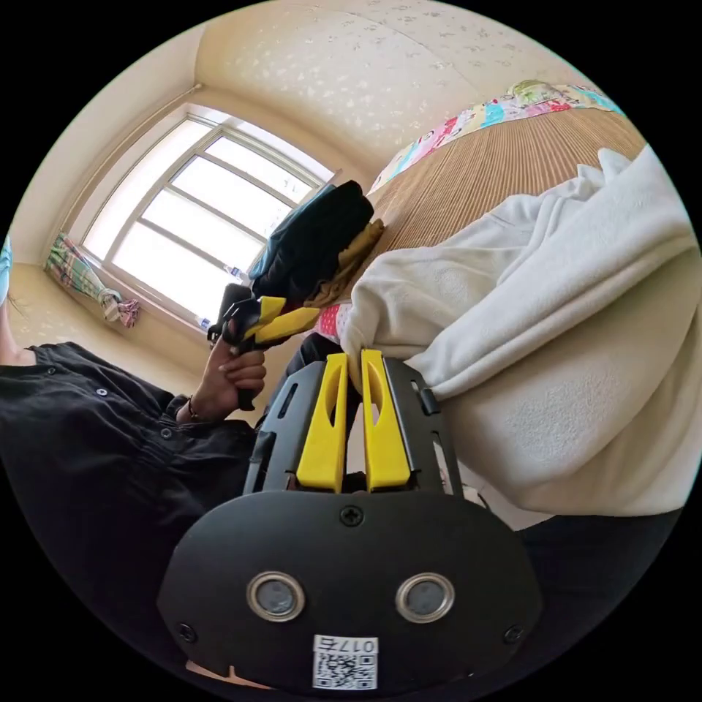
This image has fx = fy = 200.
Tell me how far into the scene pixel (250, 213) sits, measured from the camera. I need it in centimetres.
147.3 centimetres.
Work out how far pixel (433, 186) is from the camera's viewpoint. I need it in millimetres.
420 millimetres.
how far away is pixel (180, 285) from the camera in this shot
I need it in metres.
1.374 metres.
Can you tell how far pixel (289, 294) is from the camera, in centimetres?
62.3 centimetres.
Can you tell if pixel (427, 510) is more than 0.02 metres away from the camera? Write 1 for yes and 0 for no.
1
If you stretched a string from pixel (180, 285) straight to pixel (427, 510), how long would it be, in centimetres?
212.3 centimetres.
